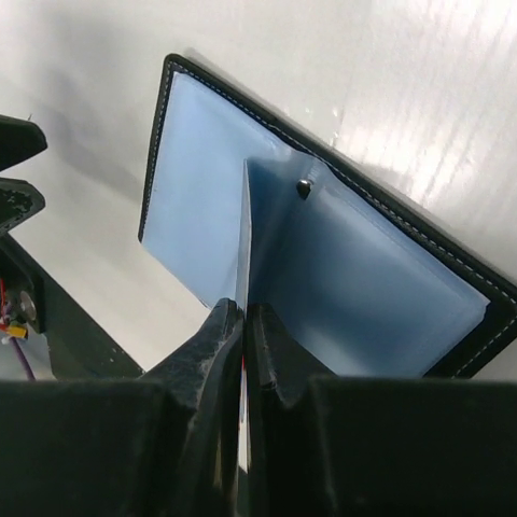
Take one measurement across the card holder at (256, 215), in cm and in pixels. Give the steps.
True span ≈ 16.0 cm
Opposite edges: (151, 152), (482, 364)
Span in pixels = √((482 - 151)² + (364 - 152)²) = 393 px
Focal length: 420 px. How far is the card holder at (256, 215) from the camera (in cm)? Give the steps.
Distance = focal length · true span / span in pixels = 420 · 16.0 / 393 = 17.1 cm
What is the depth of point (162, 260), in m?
0.22
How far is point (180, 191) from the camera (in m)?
0.19
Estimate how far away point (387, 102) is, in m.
0.13
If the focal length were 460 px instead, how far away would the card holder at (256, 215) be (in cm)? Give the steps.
Distance = focal length · true span / span in pixels = 460 · 16.0 / 393 = 18.7 cm
